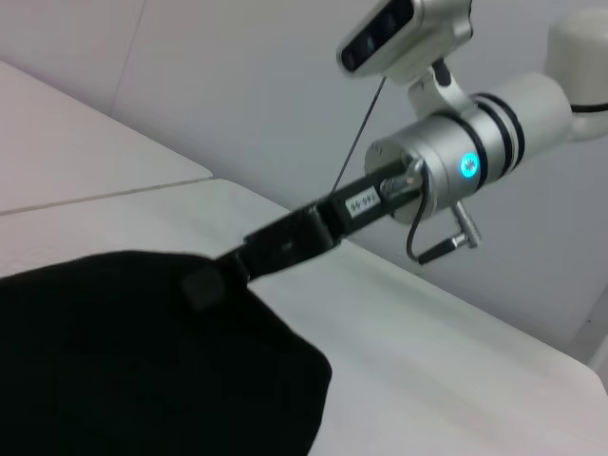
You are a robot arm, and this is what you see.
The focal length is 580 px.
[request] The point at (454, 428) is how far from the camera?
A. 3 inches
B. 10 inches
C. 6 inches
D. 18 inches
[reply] D
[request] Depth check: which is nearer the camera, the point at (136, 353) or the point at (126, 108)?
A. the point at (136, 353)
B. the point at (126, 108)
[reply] A
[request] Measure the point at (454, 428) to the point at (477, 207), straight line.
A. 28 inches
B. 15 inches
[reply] B
